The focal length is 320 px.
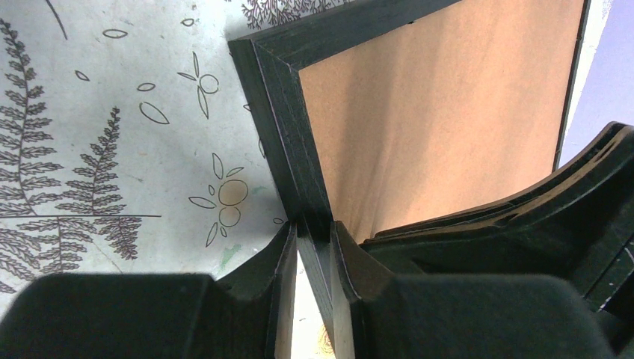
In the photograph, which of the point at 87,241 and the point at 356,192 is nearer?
the point at 87,241

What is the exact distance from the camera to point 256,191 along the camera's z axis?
0.134 metres

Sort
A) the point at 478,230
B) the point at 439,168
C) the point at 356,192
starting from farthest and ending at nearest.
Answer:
the point at 439,168 → the point at 356,192 → the point at 478,230

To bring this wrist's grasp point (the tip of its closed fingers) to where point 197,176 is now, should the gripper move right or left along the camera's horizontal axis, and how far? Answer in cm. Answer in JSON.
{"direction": "left", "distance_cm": 4.1}

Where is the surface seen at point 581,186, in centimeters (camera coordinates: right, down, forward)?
(7.8, 0.1, 9.5)

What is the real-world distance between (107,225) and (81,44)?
5.2cm

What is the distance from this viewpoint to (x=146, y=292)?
0.032m

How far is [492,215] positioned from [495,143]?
0.584 ft

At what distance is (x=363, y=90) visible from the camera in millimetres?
148

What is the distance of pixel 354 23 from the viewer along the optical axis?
0.131 m

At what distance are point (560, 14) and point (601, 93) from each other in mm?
324

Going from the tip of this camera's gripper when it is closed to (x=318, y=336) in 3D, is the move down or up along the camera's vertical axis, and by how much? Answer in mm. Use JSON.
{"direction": "down", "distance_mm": 73}

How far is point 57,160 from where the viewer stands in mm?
87

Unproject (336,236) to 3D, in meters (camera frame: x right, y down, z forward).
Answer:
(0.006, 0.020, 0.118)

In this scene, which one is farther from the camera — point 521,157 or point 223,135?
point 521,157

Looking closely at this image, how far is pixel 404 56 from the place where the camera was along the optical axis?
0.162m

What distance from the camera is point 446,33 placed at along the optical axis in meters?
0.184

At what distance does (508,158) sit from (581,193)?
0.248 metres

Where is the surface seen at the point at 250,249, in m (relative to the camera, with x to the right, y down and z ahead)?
(-0.030, 0.029, 0.140)

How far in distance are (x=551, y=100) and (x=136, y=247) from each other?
0.443 m

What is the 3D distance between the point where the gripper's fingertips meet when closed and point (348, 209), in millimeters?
23

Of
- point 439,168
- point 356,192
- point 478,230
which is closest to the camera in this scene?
point 478,230

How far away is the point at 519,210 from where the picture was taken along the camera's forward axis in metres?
0.113

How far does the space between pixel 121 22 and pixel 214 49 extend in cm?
2.7

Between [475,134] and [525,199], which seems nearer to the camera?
[525,199]

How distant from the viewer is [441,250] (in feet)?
0.415

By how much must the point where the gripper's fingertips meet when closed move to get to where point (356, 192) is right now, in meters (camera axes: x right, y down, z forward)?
(0.022, -0.014, 0.016)
